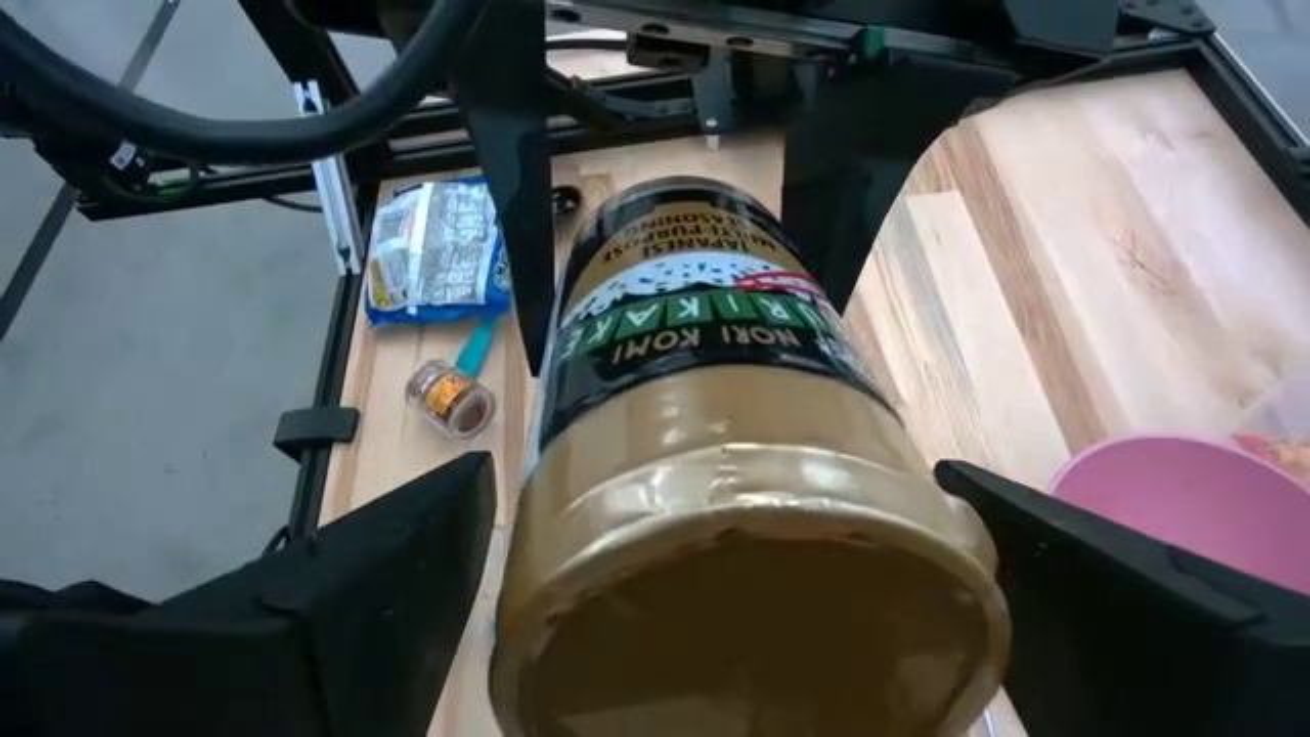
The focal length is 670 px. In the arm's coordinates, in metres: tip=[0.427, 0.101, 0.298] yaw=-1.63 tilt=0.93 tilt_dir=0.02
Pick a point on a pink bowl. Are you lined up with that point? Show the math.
Pink bowl: at (1184, 490)
Where the gripper would land, going straight down: (720, 484)
Gap right in the image ≈ 0.247 m
Gap up in the image ≈ 0.095 m
Image right, in the arm's axes = (cos(yaw), sin(yaw)) = (cos(-1.63), sin(-1.63)) = (-0.059, -0.998)
Image up, in the arm's axes = (-sin(yaw), cos(yaw)) = (0.998, -0.059)
Move = gap right × image right + gap up × image up = 0.247 × (-0.059, -0.998) + 0.095 × (0.998, -0.059) = (0.080, -0.252) m
Target = tip + move = (0.427, 0.101) + (0.080, -0.252) = (0.507, -0.151) m
Distance to move = √(0.080² + (-0.252)²) = 0.264 m
Lined up (within 0.02 m)? 0.264 ≥ 0.02, so no
